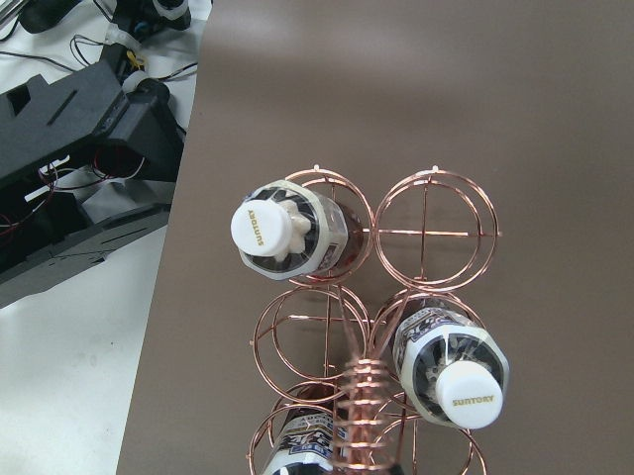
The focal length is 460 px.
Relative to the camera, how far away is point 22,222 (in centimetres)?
53.0

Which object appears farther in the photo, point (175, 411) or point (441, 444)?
point (175, 411)

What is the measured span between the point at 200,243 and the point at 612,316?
1.342 feet

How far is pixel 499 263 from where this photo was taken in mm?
445

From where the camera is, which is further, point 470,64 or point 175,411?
point 175,411

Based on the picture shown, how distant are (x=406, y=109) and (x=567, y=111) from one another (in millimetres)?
149

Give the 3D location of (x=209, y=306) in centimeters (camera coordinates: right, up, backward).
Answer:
(-11.3, -6.9, -48.1)

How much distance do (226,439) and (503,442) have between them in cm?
28.1

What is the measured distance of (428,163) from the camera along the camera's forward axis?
1.474 feet

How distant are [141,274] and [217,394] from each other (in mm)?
203

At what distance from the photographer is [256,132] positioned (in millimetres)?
468

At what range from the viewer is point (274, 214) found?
252 mm

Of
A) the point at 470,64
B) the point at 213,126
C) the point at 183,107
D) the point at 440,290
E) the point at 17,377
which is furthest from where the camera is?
the point at 17,377

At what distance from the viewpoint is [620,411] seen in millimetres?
437

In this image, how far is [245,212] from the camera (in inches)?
10.04

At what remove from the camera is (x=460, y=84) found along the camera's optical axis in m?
0.443

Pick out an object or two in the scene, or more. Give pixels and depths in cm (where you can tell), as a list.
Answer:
- tea (269,229): 25.3 cm
- copper wire basket (361,415)

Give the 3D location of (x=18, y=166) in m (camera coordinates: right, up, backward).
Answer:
(-0.285, 0.070, -0.437)
